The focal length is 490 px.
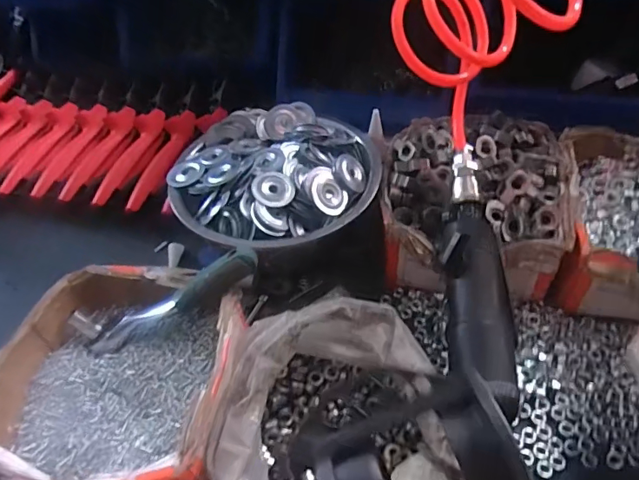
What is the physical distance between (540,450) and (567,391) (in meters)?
0.051

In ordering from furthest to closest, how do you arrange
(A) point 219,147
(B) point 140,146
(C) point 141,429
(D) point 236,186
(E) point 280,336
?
(B) point 140,146, (A) point 219,147, (D) point 236,186, (C) point 141,429, (E) point 280,336

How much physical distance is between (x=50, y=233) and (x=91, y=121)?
138mm

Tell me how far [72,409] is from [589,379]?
37.0cm

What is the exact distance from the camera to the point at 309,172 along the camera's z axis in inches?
16.48

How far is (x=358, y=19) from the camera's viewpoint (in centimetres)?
56.6

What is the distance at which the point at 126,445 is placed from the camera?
32.0cm

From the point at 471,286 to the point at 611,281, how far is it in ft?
0.357

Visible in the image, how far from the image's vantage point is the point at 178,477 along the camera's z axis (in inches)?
10.58

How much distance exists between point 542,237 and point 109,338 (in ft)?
1.097

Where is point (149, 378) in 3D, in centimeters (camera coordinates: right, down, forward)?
(-12.6, 10.2, 35.9)

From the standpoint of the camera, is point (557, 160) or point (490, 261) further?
point (557, 160)

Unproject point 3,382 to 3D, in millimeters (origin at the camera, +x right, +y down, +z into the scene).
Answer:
(-207, 94, 316)

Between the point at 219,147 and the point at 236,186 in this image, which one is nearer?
the point at 236,186

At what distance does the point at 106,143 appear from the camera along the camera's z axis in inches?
21.62

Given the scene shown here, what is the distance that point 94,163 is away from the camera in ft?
1.757

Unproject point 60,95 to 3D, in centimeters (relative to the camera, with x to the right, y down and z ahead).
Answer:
(-31.4, -17.6, 58.7)

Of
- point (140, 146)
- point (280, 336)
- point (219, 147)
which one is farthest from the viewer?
point (140, 146)

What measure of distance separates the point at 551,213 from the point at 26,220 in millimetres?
530

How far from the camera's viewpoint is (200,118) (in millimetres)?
546

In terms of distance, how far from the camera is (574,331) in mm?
382

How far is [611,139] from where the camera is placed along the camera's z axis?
0.459 metres

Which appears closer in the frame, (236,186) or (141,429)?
(141,429)
